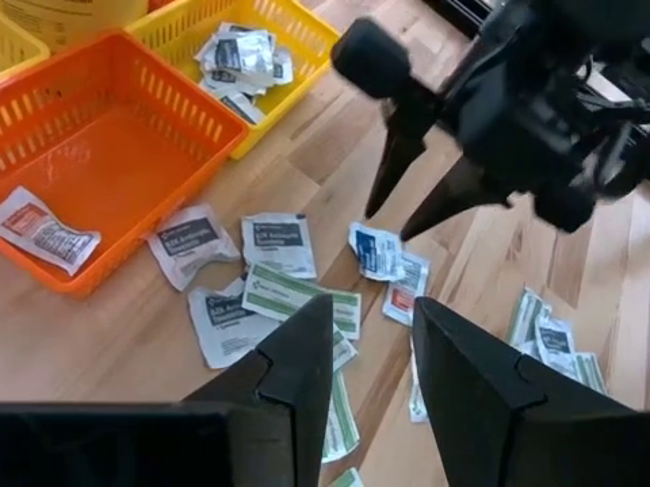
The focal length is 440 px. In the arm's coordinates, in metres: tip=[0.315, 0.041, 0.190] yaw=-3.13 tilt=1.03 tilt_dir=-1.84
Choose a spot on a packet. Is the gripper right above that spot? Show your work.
Packet: pixel (190, 242)
Spot straight below the gripper: (220, 453)
Error right in the image ~ -0.042 m
Error up in the image ~ 0.126 m
Image right, in the arm's axes = (cos(yaw), sin(yaw)) = (cos(-3.13), sin(-3.13)) = (-1.000, -0.012)
Image up, in the arm's axes = (-sin(yaw), cos(yaw)) = (0.012, -1.000)
Move = error right * image right + error up * image up = -0.042 * (-1.000, -0.012) + 0.126 * (0.012, -1.000) = (0.044, -0.125) m
New position = tip + move = (0.315, 0.041) + (0.044, -0.125) = (0.359, -0.084) m
Length of the move = sqrt(0.044**2 + (-0.125)**2) = 0.133 m
Lined up (within 0.02 m)? 0.133 >= 0.02, so no
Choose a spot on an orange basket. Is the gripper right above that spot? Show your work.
Orange basket: pixel (96, 130)
Spot straight below the gripper: (220, 453)
Error right in the image ~ -0.121 m
Error up in the image ~ 0.196 m
Image right, in the arm's axes = (cos(yaw), sin(yaw)) = (cos(-3.13), sin(-3.13)) = (-1.000, -0.012)
Image up, in the arm's axes = (-sin(yaw), cos(yaw)) = (0.012, -1.000)
Move = error right * image right + error up * image up = -0.121 * (-1.000, -0.012) + 0.196 * (0.012, -1.000) = (0.123, -0.195) m
New position = tip + move = (0.315, 0.041) + (0.123, -0.195) = (0.438, -0.154) m
Length of the move = sqrt(0.123**2 + (-0.195)**2) = 0.231 m
Lined up (within 0.02 m)? 0.231 >= 0.02, so no
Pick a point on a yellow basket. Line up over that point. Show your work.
Yellow basket: pixel (178, 27)
Spot straight below the gripper: (220, 453)
Error right in the image ~ -0.089 m
Error up in the image ~ 0.282 m
Image right, in the arm's axes = (cos(yaw), sin(yaw)) = (cos(-3.13), sin(-3.13)) = (-1.000, -0.012)
Image up, in the arm's axes = (-sin(yaw), cos(yaw)) = (0.012, -1.000)
Move = error right * image right + error up * image up = -0.089 * (-1.000, -0.012) + 0.282 * (0.012, -1.000) = (0.092, -0.281) m
New position = tip + move = (0.315, 0.041) + (0.092, -0.281) = (0.407, -0.240) m
Length of the move = sqrt(0.092**2 + (-0.281)**2) = 0.296 m
Lined up before the move (within 0.02 m)? 0.296 >= 0.02, so no
